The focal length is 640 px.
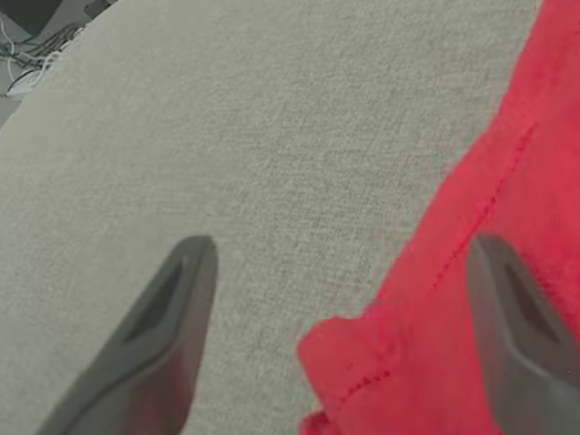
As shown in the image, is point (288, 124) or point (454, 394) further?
point (288, 124)

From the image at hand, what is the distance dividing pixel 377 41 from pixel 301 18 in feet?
0.196

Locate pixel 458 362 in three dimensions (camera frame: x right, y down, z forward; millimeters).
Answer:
(28, 24, 104)

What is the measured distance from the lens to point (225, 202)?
219mm

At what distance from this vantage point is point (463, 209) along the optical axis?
12.2 cm

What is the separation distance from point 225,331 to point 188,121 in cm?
12.0

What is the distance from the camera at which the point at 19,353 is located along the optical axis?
0.833ft

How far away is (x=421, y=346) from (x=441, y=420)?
1.4cm

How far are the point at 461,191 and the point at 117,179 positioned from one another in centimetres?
19.2

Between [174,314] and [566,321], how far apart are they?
5.6 cm

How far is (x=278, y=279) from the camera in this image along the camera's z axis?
18.0 centimetres

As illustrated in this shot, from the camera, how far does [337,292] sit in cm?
16.3

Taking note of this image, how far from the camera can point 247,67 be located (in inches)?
10.66

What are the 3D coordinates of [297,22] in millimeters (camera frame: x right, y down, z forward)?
(3, -84, 271)

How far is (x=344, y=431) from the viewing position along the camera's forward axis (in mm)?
117

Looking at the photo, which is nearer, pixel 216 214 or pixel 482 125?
pixel 482 125

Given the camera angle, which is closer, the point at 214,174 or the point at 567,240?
the point at 567,240

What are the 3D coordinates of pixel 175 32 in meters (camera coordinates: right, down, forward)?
(-0.065, -0.105, 0.363)

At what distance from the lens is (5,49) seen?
186.0 centimetres

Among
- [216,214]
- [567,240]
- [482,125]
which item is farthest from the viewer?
[216,214]

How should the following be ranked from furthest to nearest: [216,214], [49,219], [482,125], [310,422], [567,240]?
[49,219], [216,214], [482,125], [310,422], [567,240]

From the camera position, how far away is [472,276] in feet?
0.317

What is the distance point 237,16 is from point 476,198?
0.754 feet
